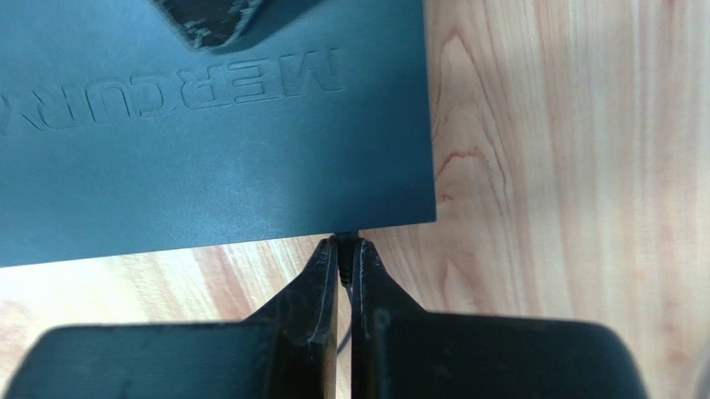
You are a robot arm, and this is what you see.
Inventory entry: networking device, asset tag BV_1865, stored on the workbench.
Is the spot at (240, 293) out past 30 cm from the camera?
No
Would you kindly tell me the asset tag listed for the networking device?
The asset tag listed for the networking device is BV_1865.
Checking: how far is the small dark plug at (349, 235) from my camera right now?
14.1 cm
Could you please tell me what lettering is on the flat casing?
The casing has the word MERCURY on it, appearing upside down.
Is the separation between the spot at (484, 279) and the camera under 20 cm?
Yes
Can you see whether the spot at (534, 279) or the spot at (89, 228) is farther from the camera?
The spot at (534, 279)
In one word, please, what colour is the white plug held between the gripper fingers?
Black
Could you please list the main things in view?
In view are a dark casing marked MERCURY, a small black plug with a cable, dark gripper fingers and a wood-grain surface.
